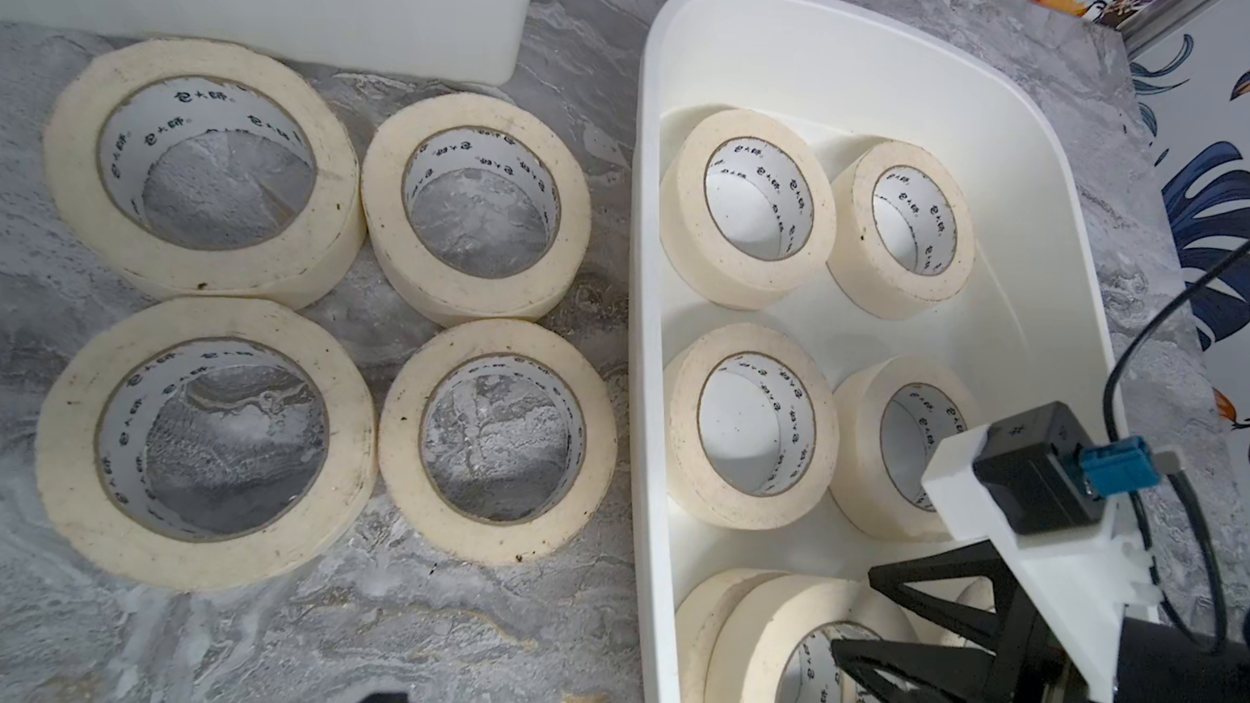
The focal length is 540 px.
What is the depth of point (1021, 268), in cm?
40.6
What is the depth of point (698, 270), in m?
0.339
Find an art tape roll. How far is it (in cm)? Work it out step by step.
Pixel: (155, 93)
Opposite edges: (197, 296), (213, 42)
Size in pixels = sqrt((213 - 197)^2 + (296 - 42)^2) = 255 px
Physical size ≈ 11.5 cm
Depth = focal length * physical size / size in pixels = 540 * 11.5 / 255 = 24.4 cm
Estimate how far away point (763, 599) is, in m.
0.275
